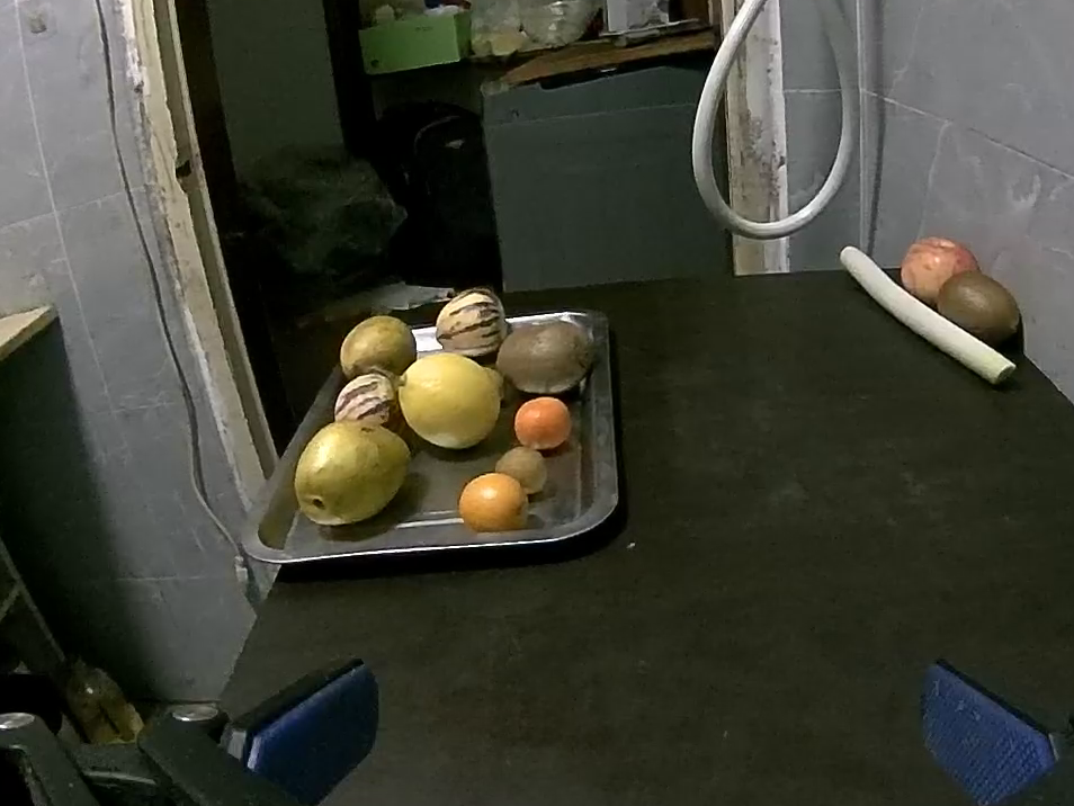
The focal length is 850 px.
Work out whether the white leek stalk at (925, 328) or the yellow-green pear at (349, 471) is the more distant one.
The white leek stalk.
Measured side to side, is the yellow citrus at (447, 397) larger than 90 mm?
Nope.
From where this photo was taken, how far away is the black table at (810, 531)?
41.3 cm.
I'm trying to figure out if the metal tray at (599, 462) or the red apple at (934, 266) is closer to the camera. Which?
The metal tray.
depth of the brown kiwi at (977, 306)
56.6 cm.
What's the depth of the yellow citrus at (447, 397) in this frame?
47.9 cm.
